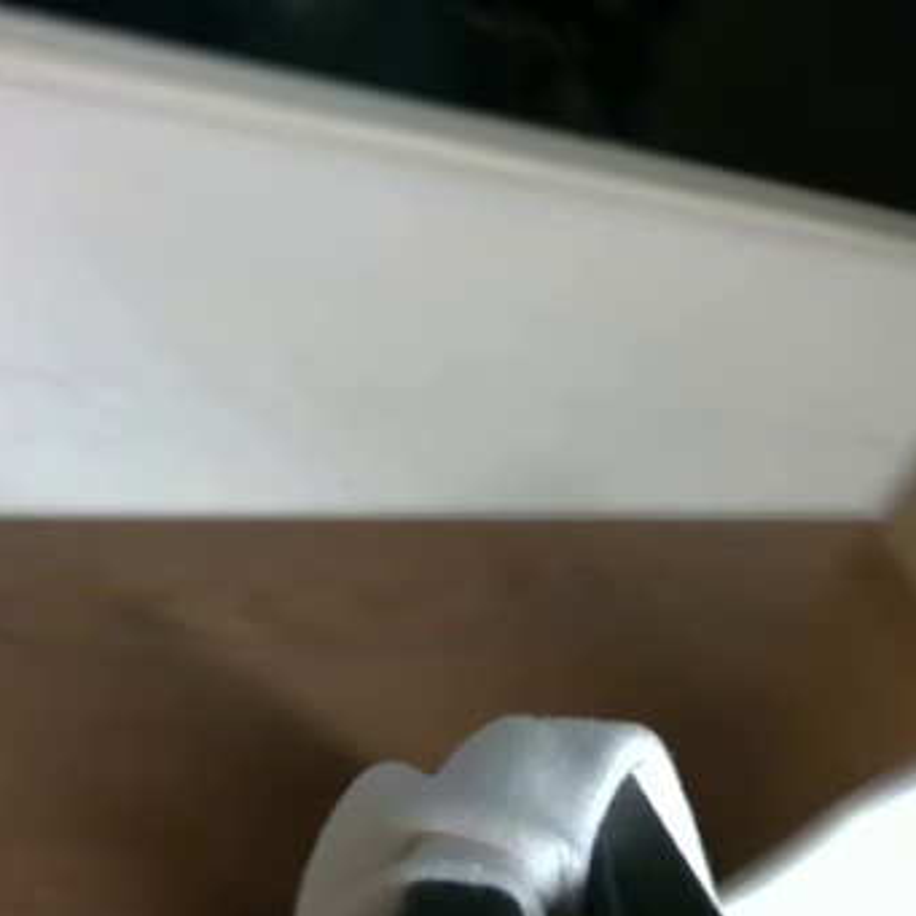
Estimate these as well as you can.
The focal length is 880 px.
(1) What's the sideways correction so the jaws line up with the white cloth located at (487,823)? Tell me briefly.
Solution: 0.005 metres left, more or less.
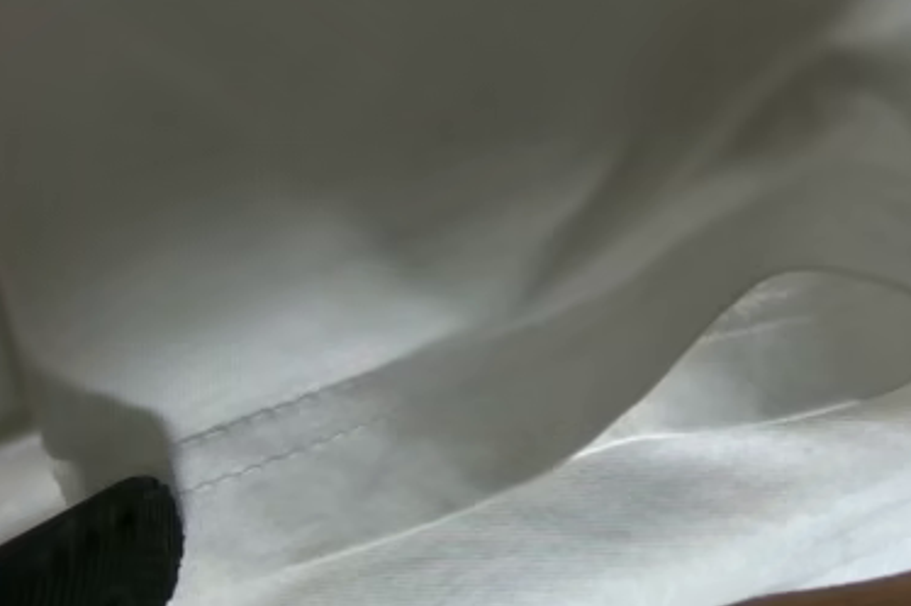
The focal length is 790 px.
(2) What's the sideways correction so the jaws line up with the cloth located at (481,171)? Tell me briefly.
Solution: 0.010 metres left, more or less.
